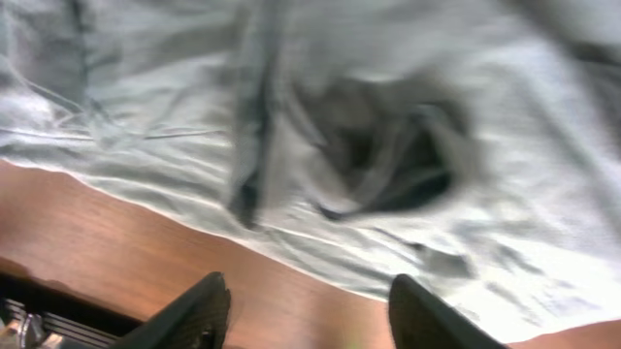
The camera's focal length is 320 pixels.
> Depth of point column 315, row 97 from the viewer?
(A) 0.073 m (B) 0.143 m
B
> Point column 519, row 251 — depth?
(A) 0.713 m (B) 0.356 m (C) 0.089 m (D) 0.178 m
D
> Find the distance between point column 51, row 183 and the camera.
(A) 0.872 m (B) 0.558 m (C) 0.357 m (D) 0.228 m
D
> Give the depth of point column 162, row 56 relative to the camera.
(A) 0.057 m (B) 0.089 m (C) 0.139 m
C
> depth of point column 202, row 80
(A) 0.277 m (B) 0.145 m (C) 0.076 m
B
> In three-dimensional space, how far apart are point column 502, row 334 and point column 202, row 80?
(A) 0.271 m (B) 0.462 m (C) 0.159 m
A
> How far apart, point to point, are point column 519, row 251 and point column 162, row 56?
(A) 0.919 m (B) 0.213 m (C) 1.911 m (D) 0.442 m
B
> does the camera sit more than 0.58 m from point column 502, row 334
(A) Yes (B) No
B
